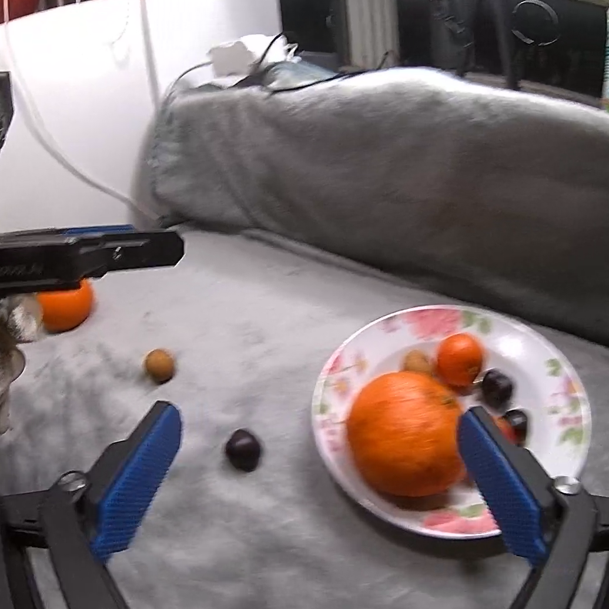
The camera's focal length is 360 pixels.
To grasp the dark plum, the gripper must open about 2.4 cm.
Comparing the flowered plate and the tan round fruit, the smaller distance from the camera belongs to the flowered plate.
